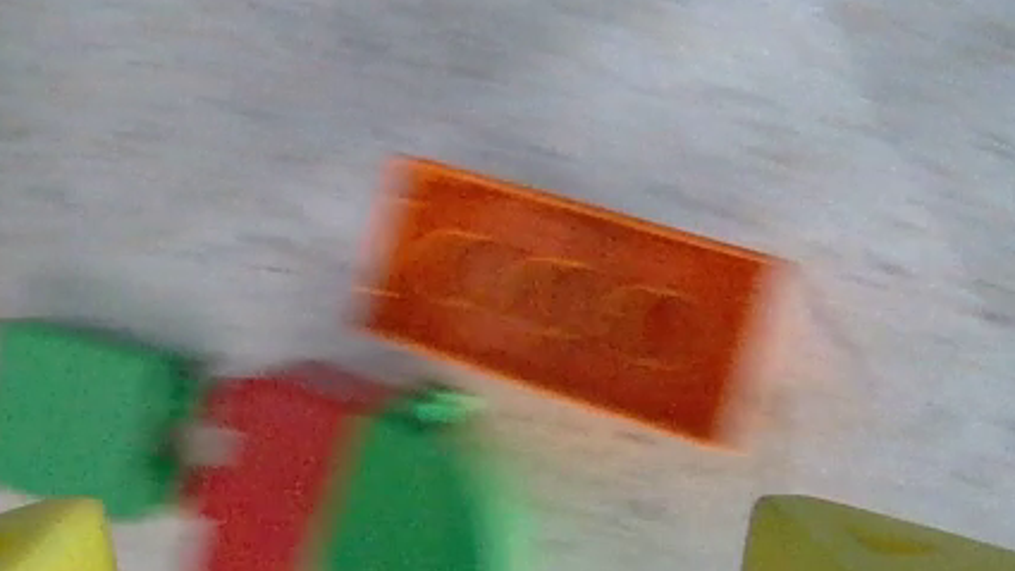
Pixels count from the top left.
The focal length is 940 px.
<question>Which of the orange brick at column 571, row 297 or the red brick at column 261, row 512 does not have the other one to its left, from the camera's view?</question>
<answer>the red brick</answer>
<question>Cropping away the lower part of the picture bit by bit, which of the orange brick at column 571, row 297 or the green brick at column 414, row 524 is the last to remain?</question>
<answer>the orange brick</answer>
<question>Assuming the lens faces south, is the orange brick at column 571, row 297 west or east of the red brick at column 261, row 512?</question>
<answer>west</answer>
